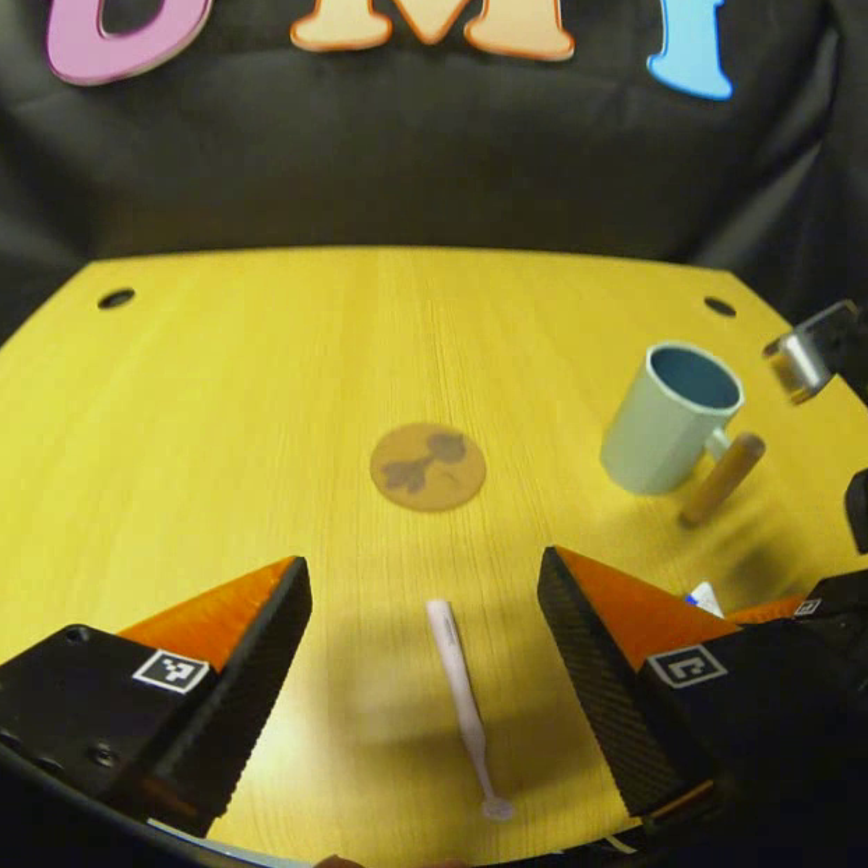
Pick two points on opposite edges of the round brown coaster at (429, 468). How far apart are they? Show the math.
Actual size: about 8.5 cm
Opposite edges: (371, 468), (486, 468)
Apparent size = 486 - 371 = 115 px
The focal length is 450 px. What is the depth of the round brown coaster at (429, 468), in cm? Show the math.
Distance from the camera = focal length * actual size / apparent size = 450 * 8.5 / 115 = 33.3 cm
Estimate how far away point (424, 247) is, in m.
0.628
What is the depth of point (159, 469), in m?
0.303
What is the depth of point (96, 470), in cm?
29.4
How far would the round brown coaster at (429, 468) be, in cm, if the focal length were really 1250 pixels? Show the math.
Distance from the camera = focal length * actual size / apparent size = 1250 * 8.5 / 115 = 92.4 cm
